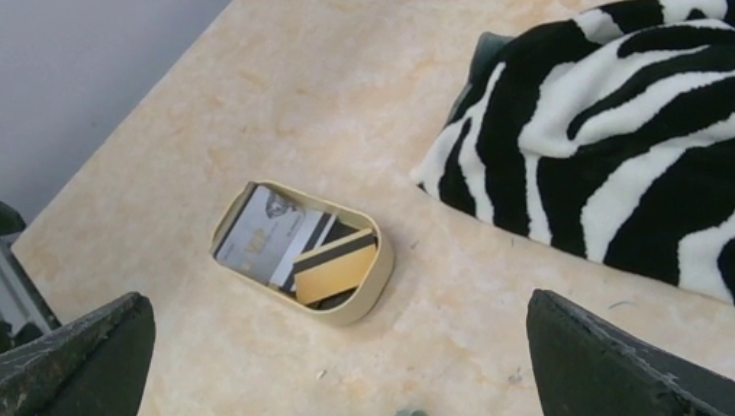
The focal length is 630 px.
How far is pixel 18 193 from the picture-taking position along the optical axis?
0.876 m

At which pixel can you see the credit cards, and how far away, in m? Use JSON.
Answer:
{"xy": [322, 263], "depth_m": 0.595}

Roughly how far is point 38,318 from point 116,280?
11.7 centimetres

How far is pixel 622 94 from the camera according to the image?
511mm

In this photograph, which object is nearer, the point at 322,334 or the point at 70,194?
the point at 322,334

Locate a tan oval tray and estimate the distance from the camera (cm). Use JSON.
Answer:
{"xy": [368, 294], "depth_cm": 55.2}

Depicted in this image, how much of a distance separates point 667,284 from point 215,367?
41.1 cm

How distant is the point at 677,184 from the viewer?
482mm

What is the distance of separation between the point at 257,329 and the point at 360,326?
0.110m

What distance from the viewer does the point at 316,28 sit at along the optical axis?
2.629ft

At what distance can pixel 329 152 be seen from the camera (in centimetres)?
68.7

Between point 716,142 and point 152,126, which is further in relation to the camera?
point 152,126

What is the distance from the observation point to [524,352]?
0.498m

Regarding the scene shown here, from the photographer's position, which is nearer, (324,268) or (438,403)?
(438,403)

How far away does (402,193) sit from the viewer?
621 millimetres

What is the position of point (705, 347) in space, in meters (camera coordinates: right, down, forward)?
(0.242, 0.100, 0.449)

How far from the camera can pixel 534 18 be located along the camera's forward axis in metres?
0.665

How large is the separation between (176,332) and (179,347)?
0.059ft

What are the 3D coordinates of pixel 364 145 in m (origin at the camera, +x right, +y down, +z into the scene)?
(-0.004, -0.066, 0.671)
